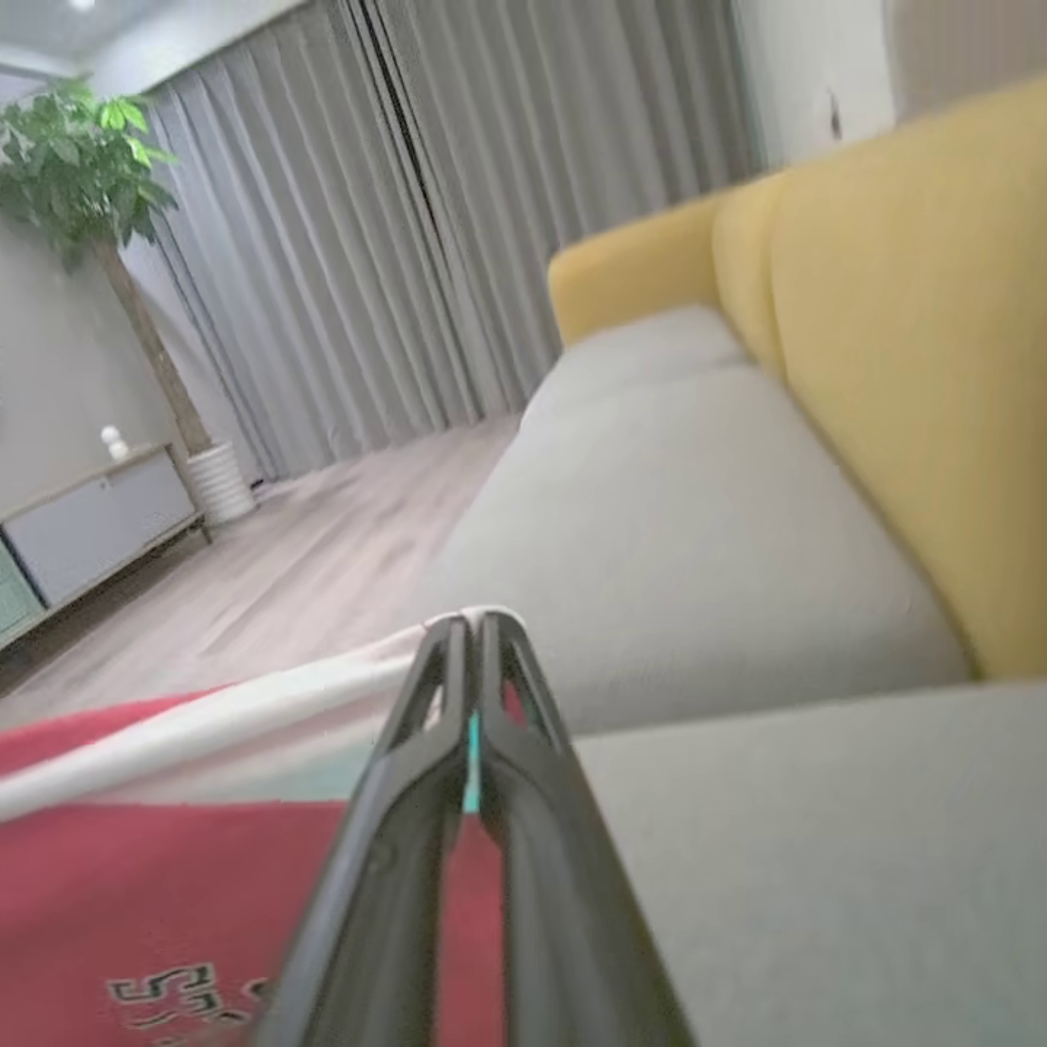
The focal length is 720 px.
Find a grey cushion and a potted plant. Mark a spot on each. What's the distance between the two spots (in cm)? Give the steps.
Grey cushion: pixel (671, 532), depth ~ 79.1 cm
Potted plant: pixel (69, 186), depth ~ 288.2 cm
Difference across the image ~ 243.0 cm
Depth difference = 288.2 - 79.1 = 209.1 cm
Straight-line distance = sqrt(difference across the image**2 + depth difference**2) = sqrt(243.0**2 + 209.1**2) = 320.6 cm
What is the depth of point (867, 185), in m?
0.75
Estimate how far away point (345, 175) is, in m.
3.50
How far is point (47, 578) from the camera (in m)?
2.44
